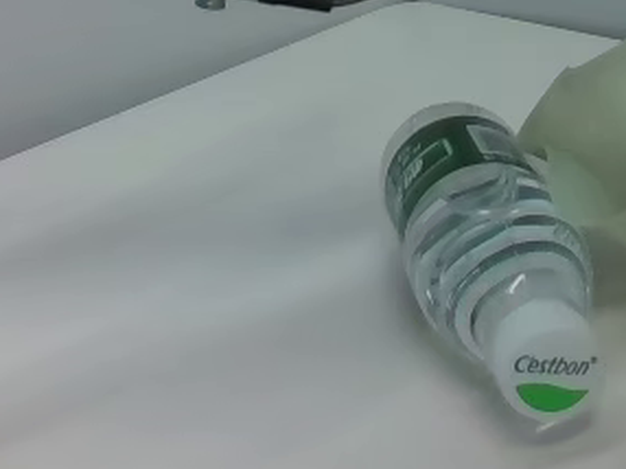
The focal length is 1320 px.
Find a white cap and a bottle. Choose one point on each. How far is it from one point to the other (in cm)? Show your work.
White cap: pixel (543, 362), depth ≈ 37.7 cm
Bottle: pixel (495, 264), depth ≈ 40.9 cm
Offset across the image ≈ 2.6 cm
Depth offset = 40.9 - 37.7 = 3.2 cm
Straight-line distance = √(offset across the image² + depth offset²) = √(2.6² + 3.2²) = 4.1 cm
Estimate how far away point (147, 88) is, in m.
0.873
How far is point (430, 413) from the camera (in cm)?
43.2
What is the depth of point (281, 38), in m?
0.904
